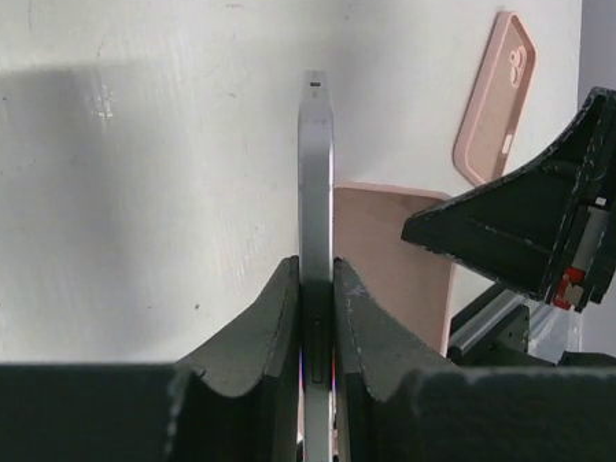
Ranking the phone at (316,165) and pixel (576,2) by depth, the farther comes out as pixel (576,2).
The camera sees pixel (52,269) at a depth of 21.7 centimeters.
For pixel (513,99) versus pixel (199,358), the deeper object is pixel (513,99).
Pixel (353,85) is more remote from the camera than pixel (276,354) by 24.4 centimeters.
In the real scene, pixel (353,85) and the phone at (316,165) are separated by 23.4 centimeters, point to point.
The picture puts pixel (483,311) at a depth of 52.6 centimeters.
Taking depth into account, pixel (513,99) and pixel (483,311) are 20.6 centimeters apart.
